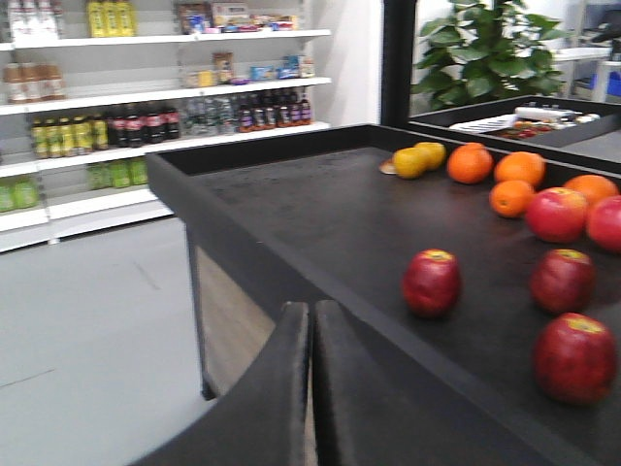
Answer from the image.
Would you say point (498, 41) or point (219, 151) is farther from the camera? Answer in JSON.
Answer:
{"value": "point (498, 41)"}
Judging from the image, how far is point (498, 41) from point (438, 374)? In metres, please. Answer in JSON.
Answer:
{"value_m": 2.71}
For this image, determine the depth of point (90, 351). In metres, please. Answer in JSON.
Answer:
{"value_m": 1.65}
